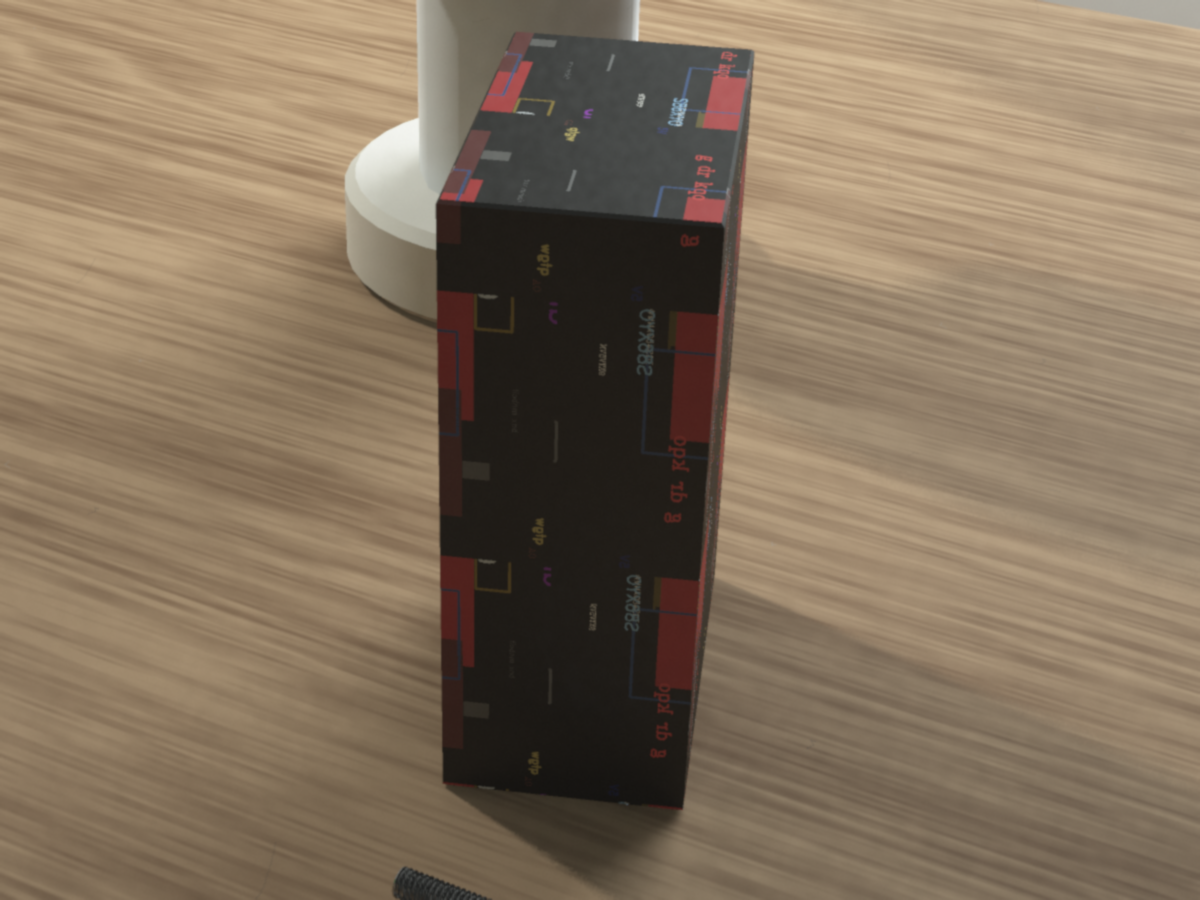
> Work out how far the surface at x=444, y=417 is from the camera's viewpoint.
0.454 m
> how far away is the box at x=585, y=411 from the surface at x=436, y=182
0.295 m
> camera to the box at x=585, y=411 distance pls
0.448 m
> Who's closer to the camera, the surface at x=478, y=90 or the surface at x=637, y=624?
The surface at x=637, y=624
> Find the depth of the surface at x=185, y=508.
0.613 m
